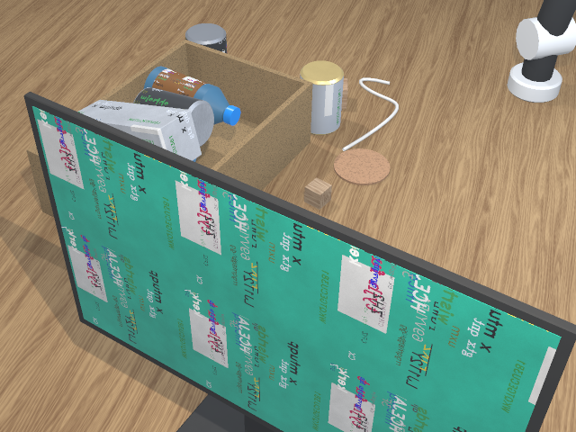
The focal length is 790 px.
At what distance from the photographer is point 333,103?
1.341 m

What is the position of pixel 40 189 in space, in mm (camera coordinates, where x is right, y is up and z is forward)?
(-373, 40, 1187)

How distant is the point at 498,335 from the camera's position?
56.1 centimetres

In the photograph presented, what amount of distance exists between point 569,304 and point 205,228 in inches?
24.76

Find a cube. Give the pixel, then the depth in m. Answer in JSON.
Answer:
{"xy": [318, 193], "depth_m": 1.217}

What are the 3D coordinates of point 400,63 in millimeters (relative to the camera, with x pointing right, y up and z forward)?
(222, 303, 1564)

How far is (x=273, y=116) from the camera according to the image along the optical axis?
121.4 centimetres

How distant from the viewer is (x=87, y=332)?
3.433 ft

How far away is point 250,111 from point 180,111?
29.0cm

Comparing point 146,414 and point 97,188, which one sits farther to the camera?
point 146,414

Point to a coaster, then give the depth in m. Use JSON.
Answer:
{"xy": [362, 166], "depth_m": 1.311}

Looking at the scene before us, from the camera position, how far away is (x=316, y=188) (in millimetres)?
1227

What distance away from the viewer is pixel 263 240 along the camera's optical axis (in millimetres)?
649

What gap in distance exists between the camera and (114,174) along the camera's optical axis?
0.713m

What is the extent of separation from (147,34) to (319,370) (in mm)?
1105

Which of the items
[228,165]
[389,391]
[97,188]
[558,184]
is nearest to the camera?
[389,391]

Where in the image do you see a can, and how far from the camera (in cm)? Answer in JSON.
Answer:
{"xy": [325, 95], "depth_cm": 132.3}

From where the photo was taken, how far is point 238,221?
652 mm

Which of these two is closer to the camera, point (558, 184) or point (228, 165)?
point (228, 165)

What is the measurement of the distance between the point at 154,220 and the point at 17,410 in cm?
38.9
